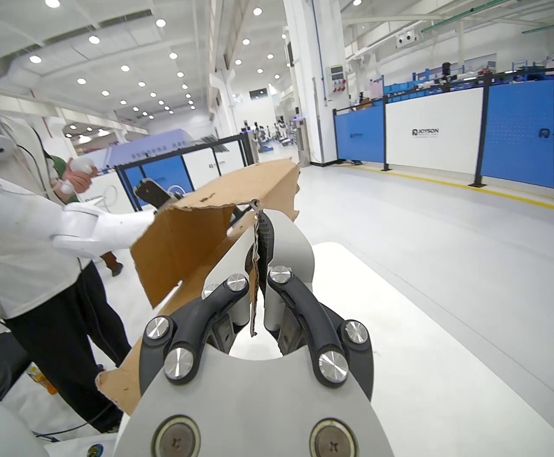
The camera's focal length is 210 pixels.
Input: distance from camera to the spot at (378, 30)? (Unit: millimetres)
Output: 4494 millimetres
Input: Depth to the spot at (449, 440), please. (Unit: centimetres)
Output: 23.6 centimetres
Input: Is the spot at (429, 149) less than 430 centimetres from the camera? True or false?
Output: true
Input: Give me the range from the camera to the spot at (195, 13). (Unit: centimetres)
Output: 355.7 centimetres
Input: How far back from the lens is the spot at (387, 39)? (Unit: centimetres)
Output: 440.3 centimetres
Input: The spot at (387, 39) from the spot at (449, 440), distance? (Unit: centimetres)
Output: 658.2 centimetres
